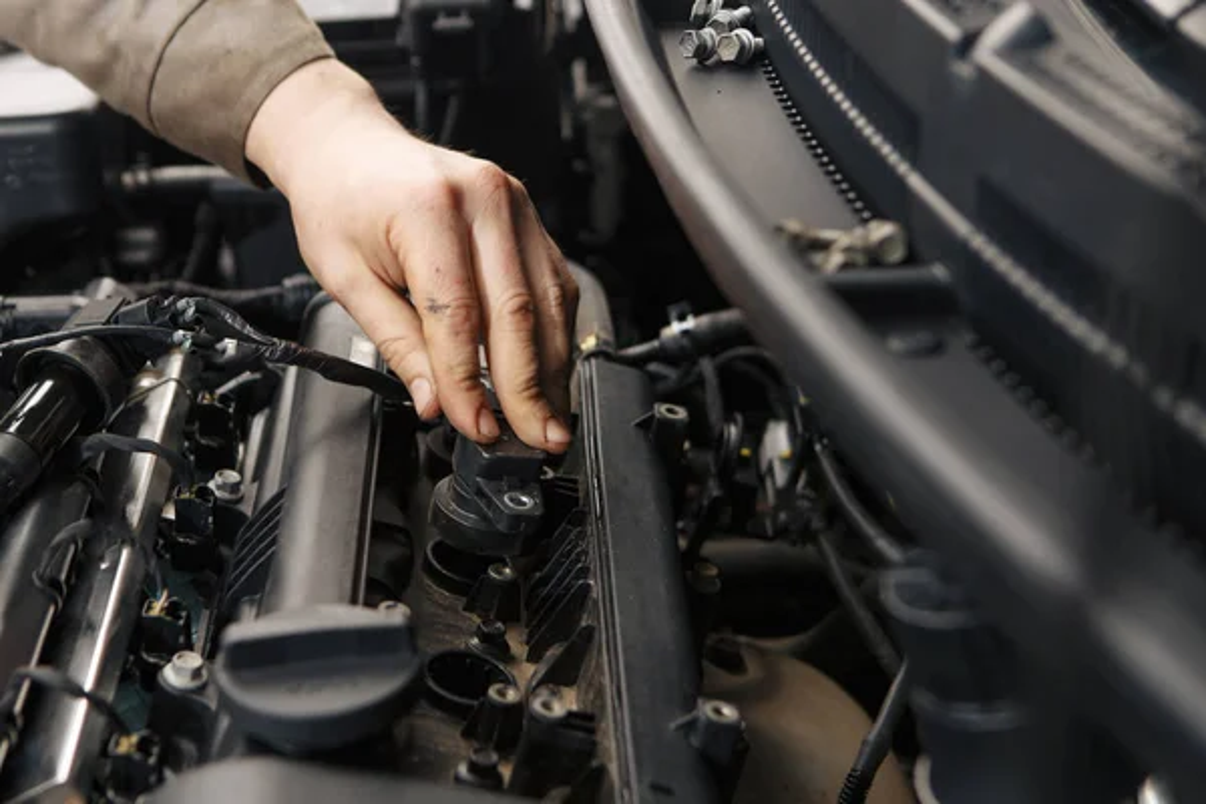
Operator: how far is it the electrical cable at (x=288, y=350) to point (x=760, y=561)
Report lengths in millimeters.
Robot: It's about 252 millimeters.
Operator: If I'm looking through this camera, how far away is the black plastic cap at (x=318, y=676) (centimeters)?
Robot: The camera is 65.3 centimeters from the black plastic cap at (x=318, y=676).
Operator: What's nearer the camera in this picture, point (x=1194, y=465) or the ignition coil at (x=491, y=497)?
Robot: Point (x=1194, y=465) is the nearer one.
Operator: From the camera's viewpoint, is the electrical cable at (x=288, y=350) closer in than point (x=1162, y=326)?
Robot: No
